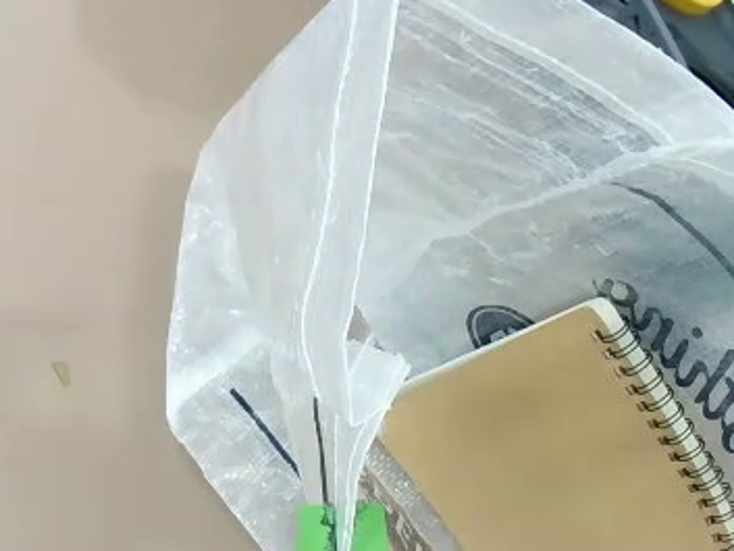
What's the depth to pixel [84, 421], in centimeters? 34.2 centimeters
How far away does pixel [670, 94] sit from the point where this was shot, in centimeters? 17.3 centimeters
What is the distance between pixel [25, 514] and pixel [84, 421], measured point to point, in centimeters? 5.6 centimeters
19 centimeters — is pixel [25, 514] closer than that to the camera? nope
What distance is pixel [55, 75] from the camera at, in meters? 0.354 meters
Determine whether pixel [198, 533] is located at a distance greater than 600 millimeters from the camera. nope
